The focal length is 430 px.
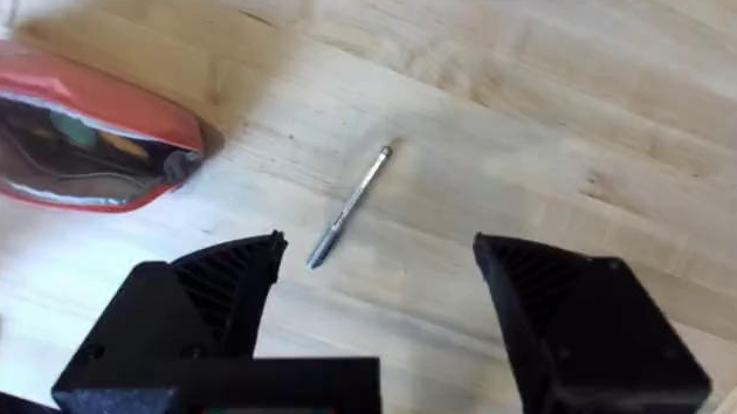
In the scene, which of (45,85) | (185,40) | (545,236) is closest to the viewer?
(45,85)

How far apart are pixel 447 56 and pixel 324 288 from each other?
0.261m

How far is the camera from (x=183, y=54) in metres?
0.399

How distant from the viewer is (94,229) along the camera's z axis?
0.435 meters

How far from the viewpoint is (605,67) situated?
0.403 metres

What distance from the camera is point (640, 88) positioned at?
407mm

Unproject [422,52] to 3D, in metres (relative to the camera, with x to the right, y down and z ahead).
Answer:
(0.051, -0.146, 0.399)

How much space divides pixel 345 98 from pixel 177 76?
159 mm

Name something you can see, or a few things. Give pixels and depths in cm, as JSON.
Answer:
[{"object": "pen", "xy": [350, 207], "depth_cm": 42.6}, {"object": "bag", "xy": [96, 144], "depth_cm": 36.7}]

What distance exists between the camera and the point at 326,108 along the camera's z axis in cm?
40.9

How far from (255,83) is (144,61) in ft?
0.342

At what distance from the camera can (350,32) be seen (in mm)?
395

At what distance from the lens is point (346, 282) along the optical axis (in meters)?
0.446

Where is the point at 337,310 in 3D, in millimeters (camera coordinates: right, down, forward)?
(-32, 109, 453)

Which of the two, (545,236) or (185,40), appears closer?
(185,40)

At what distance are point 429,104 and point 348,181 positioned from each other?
4.29 inches

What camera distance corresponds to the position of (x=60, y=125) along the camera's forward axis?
1.196 ft

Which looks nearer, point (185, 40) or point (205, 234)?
point (185, 40)
